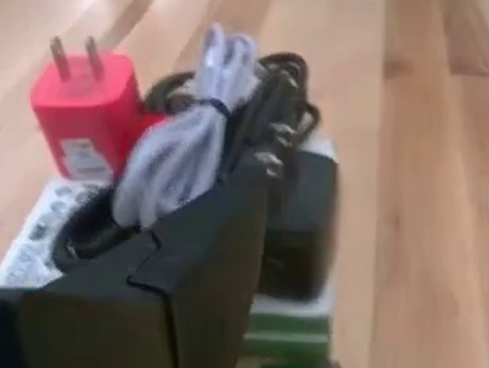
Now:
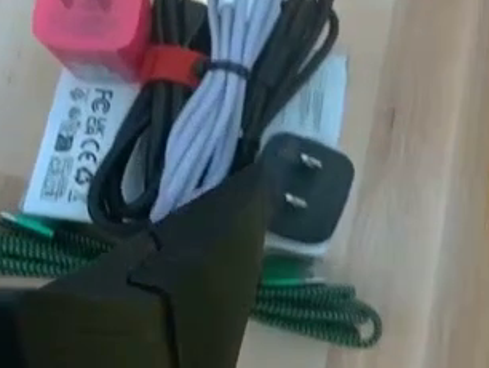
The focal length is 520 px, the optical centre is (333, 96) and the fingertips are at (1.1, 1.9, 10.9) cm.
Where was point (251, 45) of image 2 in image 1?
[230, 92]
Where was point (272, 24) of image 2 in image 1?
[250, 88]
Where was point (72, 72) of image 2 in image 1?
[61, 169]
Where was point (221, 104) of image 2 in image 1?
[197, 121]
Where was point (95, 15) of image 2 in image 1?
[87, 83]
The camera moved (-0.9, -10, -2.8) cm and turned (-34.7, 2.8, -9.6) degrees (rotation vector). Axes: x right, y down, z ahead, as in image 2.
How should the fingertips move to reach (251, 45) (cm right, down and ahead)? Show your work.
Match in image 1: (230, 92)
Lens distortion: small
Corrected for the turn = (230, 92) rotated by (34.7, -2.8, 9.6) degrees = (209, -298)
Disparity in y = -298 − 45 = -343 px
Pixels from centre = -298 − 96 = -394 px
Depth = (focal length × move down − pixels from centre × move ahead) ÷ disparity = (520 × (-10) − (-394) × (-2.8)) ÷ (-343) = (-5200 − 1103.2) ÷ (-343) = -6303.2 ÷ (-343) = 18.4 cm
Right of the camera = (x − centre x) × depth ÷ focal length = (251 − 333) × 18.4 ÷ 520 = -2.9 cm
Down from the camera = (y − centre y) × depth ÷ focal length = (45 − 96) × 18.4 ÷ 520 = -1.8 cm
From the fingertips = (right, down, depth) − fingertips = (-2.9, -1.8, 18.4) − (1.1, 1.9, 10.9) = (-4.0, -3.7, 7.5) cm
Is that point where the fingertips would close? no
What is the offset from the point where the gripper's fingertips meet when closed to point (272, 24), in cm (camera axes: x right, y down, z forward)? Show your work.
Match in image 1: (250, 88)
Lens distortion: small
Corrected for the turn = (250, 88) rotated by (34.7, -2.8, 9.6) degrees = (234, -299)
Disparity in y = -299 − 24 = -323 px
Pixels from centre = -299 − 96 = -395 px
Depth = (focal length × move down − pixels from centre × move ahead) ÷ disparity = (520 × (-10) − (-395) × (-2.8)) ÷ (-323) = (-5200 − 1106) ÷ (-323) = -6306 ÷ (-323) = 19.5 cm
Right of the camera = (x − centre x) × depth ÷ focal length = (272 − 333) × 19.5 ÷ 520 = -2.3 cm
Down from the camera = (y − centre y) × depth ÷ focal length = (24 − 96) × 19.5 ÷ 520 = -2.7 cm
From the fingertips = (right, down, depth) − fingertips = (-2.3, -2.7, 19.5) − (1.1, 1.9, 10.9) = (-3.4, -4.6, 8.6) cm
Is that point where the fingertips would close? no
